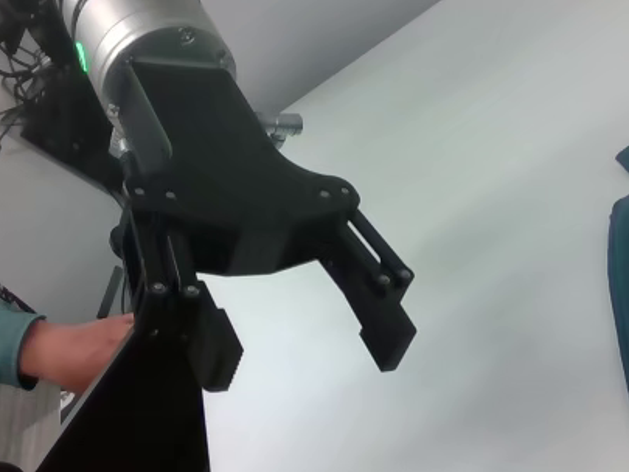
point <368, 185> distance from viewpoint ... 24 inches
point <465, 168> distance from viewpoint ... 22 inches
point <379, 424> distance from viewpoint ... 18 inches
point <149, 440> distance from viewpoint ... 27 inches
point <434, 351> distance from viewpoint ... 18 inches
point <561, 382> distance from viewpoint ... 16 inches
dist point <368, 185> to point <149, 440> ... 10 inches
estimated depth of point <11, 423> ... 93 inches
